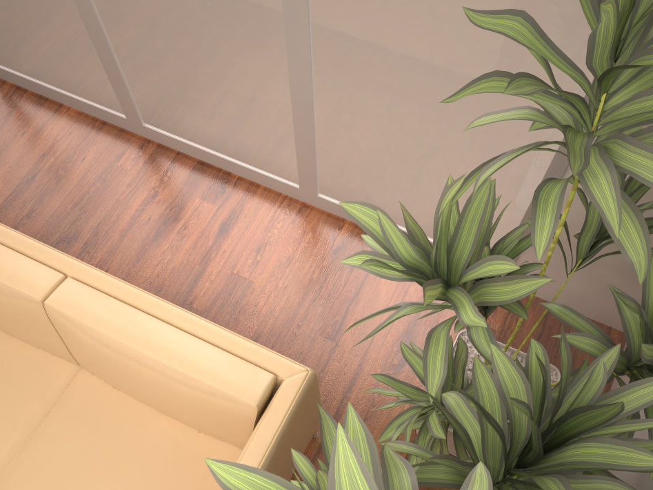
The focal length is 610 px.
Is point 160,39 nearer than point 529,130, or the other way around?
point 529,130

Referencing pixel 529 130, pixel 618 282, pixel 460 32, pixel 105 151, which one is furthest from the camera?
pixel 105 151

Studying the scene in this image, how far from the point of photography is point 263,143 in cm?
288

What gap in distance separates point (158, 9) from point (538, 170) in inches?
61.6

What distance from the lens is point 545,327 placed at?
2.78 m

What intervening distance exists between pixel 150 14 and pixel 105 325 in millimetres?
1303

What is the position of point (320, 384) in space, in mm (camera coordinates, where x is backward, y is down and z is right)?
(-2656, 616, -28)

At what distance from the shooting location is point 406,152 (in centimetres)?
245

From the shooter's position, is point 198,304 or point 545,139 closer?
point 545,139

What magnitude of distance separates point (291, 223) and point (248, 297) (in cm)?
45

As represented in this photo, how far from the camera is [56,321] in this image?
1995 millimetres

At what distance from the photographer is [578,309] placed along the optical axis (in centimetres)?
278

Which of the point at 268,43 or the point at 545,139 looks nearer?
the point at 545,139

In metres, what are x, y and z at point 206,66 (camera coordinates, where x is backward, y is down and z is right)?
(-2.61, -0.73, -0.50)

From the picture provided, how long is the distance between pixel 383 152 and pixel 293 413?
118 centimetres

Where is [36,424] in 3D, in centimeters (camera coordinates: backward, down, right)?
(-219, 66, -107)

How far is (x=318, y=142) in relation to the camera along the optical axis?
2.67 metres

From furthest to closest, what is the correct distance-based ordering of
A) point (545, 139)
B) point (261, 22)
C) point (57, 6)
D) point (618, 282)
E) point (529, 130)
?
point (57, 6)
point (618, 282)
point (261, 22)
point (545, 139)
point (529, 130)

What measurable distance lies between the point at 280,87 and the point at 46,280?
1.16 meters

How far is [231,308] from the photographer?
2.85 meters

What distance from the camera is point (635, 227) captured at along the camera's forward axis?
4.13ft

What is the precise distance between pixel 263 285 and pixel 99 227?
0.91 meters

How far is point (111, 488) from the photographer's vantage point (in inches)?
80.3
